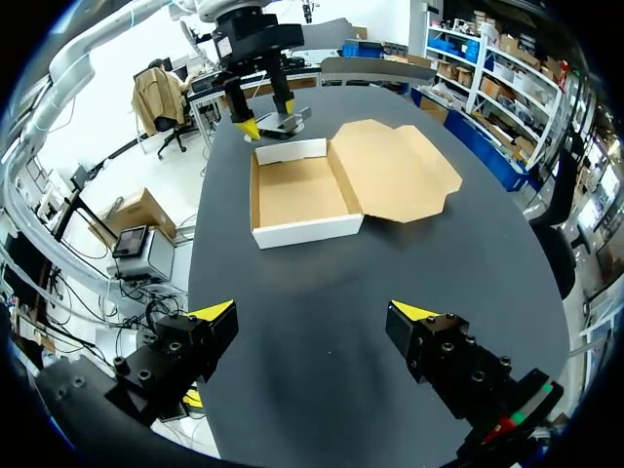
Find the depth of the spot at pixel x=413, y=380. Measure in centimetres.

Depth: 17.1 cm.

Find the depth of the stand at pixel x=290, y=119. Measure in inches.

About 10.2 in.

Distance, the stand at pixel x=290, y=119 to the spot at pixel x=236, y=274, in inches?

About 9.0 in, straight-line.

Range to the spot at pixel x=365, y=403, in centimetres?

Around 16.3 cm.

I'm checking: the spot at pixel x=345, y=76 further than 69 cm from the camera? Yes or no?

Yes

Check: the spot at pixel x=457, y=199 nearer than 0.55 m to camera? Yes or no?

Yes

